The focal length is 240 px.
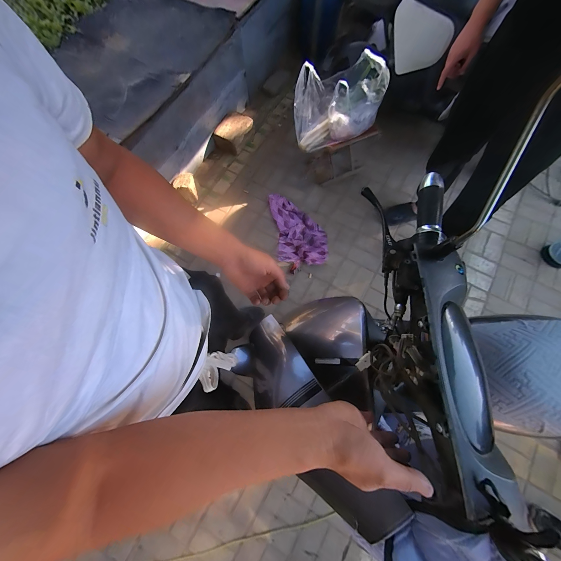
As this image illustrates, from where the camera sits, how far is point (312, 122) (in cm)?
124.8

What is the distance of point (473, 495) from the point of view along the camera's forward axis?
253 mm

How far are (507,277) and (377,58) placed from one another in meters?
1.306

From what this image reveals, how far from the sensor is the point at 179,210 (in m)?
0.365

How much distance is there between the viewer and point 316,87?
1.140 meters

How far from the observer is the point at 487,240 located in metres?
1.382

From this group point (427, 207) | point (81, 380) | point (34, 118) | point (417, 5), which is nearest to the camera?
point (34, 118)

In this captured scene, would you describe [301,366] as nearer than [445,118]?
Yes

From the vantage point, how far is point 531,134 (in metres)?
0.228

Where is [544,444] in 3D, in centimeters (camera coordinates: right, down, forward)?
(121.3, 75.3, 108.5)

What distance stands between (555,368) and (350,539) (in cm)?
107.7

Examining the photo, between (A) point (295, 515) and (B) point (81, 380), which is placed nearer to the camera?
(B) point (81, 380)

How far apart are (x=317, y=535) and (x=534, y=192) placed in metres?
2.216

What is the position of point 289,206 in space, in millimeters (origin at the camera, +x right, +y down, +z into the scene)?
(54, -463, 1472)

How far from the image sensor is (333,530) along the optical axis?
3.318ft

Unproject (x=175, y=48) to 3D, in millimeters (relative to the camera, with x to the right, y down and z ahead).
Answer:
(-566, -1254, 1276)

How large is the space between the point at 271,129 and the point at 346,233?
98.9 centimetres

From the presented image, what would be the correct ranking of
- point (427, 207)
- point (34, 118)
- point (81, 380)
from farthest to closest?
point (427, 207) > point (81, 380) > point (34, 118)

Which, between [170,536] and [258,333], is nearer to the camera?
[258,333]

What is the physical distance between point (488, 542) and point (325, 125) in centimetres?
148.2

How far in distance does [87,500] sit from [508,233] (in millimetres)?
2017

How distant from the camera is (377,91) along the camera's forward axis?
113.0 cm

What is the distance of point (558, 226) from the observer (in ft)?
4.550
